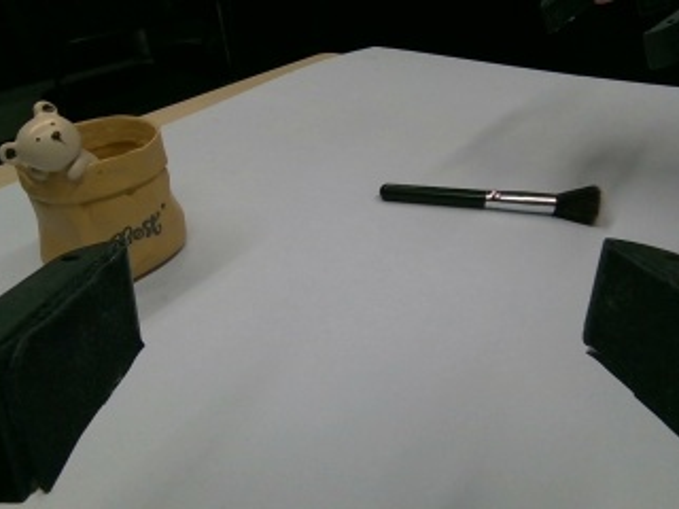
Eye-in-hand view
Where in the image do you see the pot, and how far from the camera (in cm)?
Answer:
<107, 191>, 23.6 cm
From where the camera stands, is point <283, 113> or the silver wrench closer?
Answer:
not in the image
